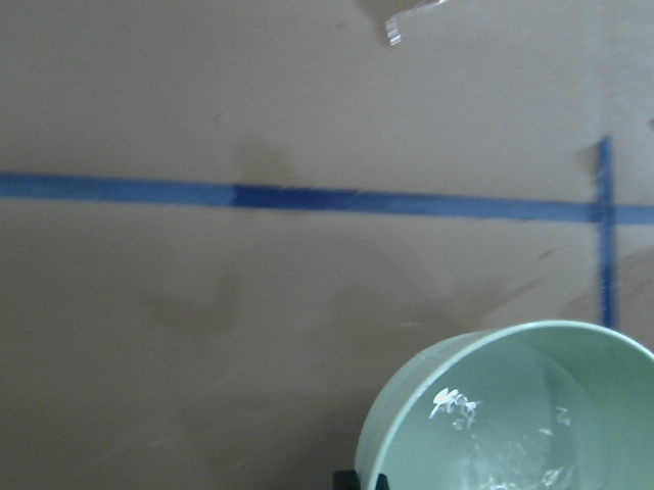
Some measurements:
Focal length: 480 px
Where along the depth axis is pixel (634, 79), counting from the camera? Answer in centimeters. 25.3 centimetres
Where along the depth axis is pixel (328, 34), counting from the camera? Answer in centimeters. 21.5 centimetres
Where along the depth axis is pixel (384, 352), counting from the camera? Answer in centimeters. 20.8 centimetres
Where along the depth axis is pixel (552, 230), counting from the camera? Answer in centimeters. 23.3 centimetres
